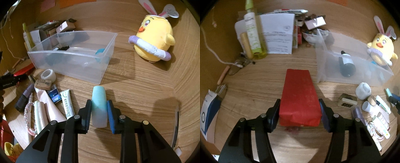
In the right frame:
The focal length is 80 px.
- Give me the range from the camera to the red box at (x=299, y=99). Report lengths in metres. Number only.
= 0.104
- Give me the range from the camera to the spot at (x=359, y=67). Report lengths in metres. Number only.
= 0.117
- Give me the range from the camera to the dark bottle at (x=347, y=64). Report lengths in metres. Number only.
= 0.118
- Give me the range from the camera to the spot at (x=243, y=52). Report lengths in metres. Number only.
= 0.248
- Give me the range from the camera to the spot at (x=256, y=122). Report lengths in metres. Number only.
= 0.063
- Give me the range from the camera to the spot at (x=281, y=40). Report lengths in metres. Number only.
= 0.206
